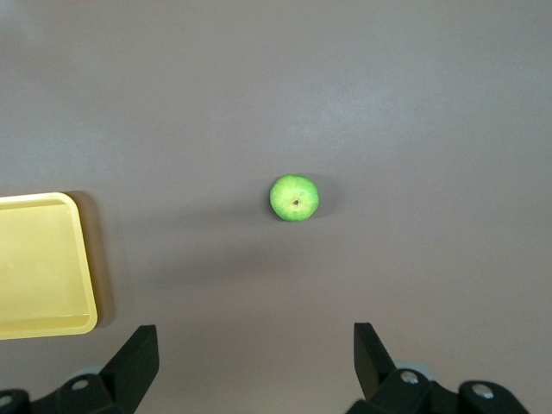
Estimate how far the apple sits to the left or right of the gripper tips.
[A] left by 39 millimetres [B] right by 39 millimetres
B
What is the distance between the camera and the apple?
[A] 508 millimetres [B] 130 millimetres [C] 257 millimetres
A
